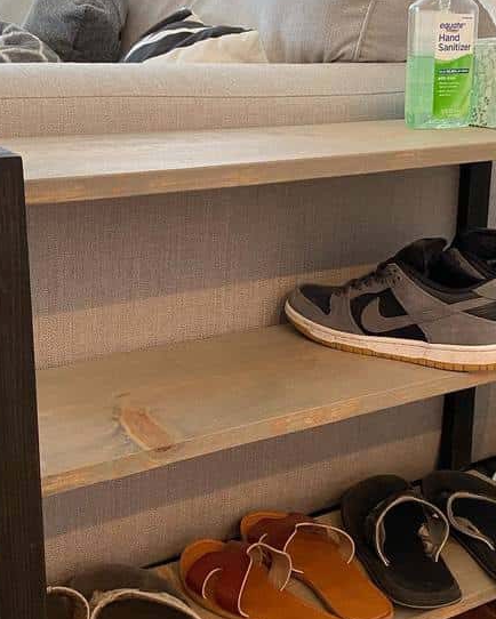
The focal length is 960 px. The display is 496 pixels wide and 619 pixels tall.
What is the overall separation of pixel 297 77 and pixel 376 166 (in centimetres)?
31

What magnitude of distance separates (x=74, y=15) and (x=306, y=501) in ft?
3.35

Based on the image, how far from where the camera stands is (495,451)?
4.93ft

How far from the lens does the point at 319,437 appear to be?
4.12 feet

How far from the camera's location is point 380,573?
44.2 inches

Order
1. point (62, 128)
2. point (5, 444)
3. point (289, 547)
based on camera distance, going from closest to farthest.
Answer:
1. point (5, 444)
2. point (62, 128)
3. point (289, 547)

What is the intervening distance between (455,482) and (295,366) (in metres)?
0.41

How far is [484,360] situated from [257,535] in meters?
0.36

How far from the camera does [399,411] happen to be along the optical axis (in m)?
1.34

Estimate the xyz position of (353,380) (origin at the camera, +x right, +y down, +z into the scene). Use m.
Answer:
(0.11, 0.07, 0.99)

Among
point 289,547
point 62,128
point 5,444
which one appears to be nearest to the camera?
point 5,444

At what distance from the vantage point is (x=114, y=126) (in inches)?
39.5

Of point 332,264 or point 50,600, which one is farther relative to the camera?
point 332,264

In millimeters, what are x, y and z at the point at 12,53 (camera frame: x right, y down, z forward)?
(-349, -379, 1424)

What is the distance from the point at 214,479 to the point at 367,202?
0.40 m

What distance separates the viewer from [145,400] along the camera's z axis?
93 cm

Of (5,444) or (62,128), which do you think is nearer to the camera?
(5,444)

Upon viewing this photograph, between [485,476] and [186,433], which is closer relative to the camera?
[186,433]

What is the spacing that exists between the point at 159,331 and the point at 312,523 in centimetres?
31

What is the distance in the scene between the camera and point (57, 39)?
179cm

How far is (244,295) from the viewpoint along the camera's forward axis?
1.15 m

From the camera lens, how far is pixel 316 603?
110cm

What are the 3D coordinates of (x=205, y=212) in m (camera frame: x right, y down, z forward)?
(-0.05, -0.11, 1.09)
